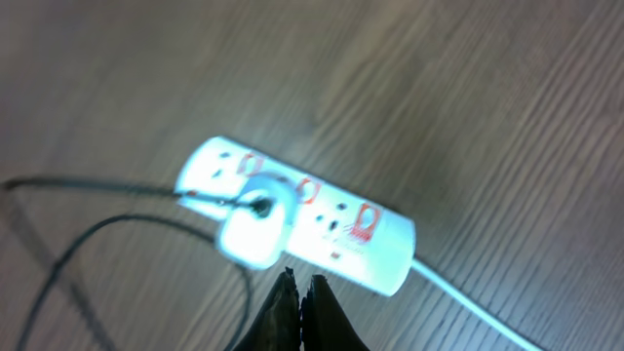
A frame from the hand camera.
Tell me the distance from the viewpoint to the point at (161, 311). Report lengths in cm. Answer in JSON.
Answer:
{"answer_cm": 29.8}
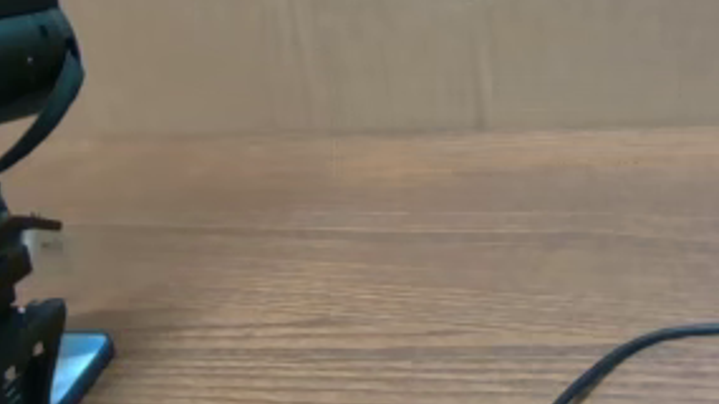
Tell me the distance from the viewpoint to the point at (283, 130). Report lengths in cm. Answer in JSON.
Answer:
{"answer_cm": 71.3}
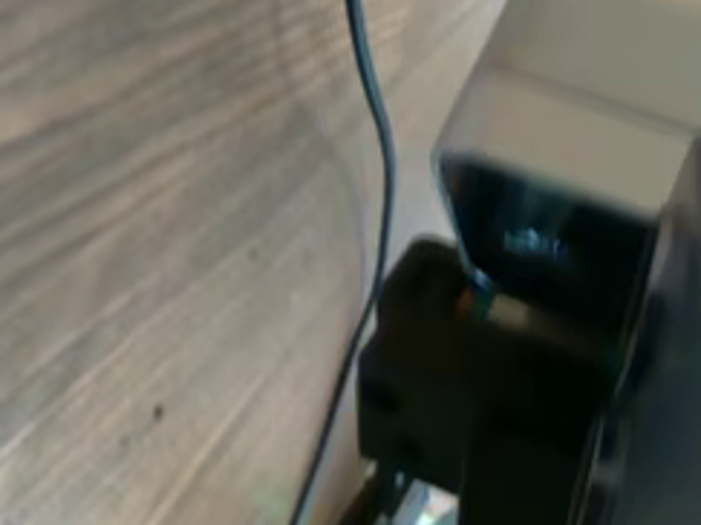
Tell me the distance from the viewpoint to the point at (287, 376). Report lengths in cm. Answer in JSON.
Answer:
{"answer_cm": 39.2}
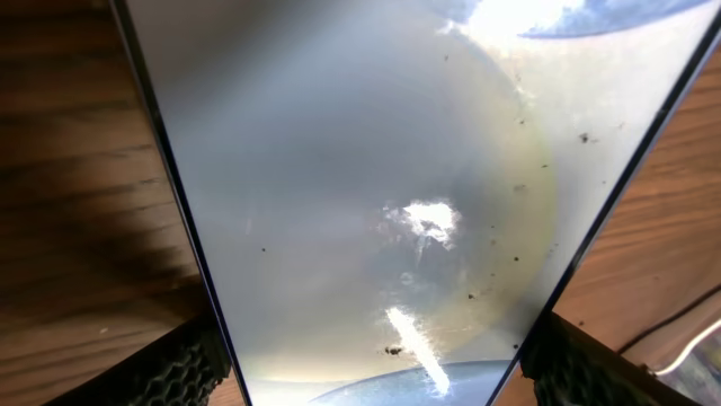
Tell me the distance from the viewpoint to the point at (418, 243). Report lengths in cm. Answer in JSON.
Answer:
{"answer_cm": 6.7}
